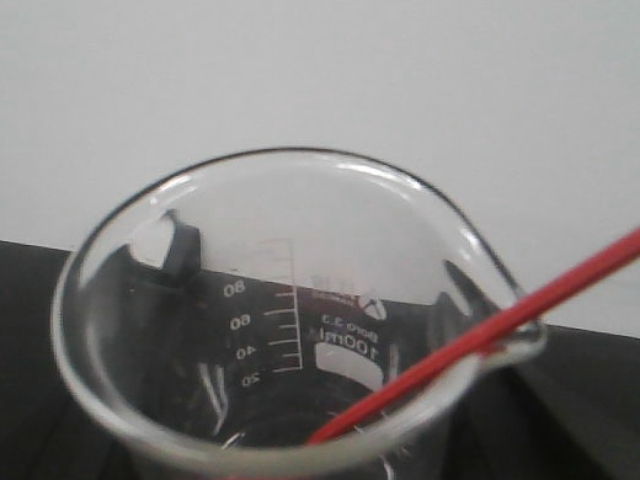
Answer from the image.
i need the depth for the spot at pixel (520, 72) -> 736 millimetres from the camera.
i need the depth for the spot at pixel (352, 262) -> 131 millimetres from the camera.
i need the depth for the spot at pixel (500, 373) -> 103 millimetres from the camera.
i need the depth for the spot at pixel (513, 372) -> 101 millimetres from the camera.
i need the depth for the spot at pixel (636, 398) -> 712 millimetres from the camera.
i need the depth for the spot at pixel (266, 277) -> 141 millimetres from the camera.
